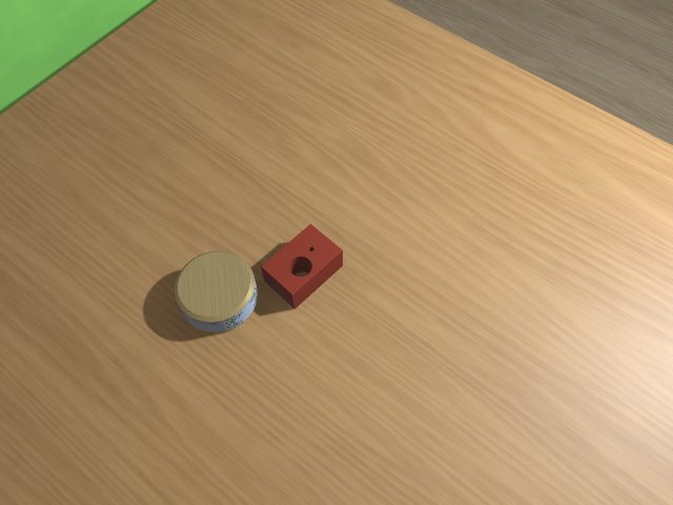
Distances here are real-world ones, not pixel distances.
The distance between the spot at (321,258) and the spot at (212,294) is 12.1 centimetres.
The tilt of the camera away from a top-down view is 30°.
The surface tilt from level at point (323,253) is 0°.
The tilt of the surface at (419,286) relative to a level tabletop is 0°.
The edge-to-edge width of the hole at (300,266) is 2.5 centimetres.
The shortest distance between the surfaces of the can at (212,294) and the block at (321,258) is 1.0 centimetres.
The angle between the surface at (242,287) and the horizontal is 0°.
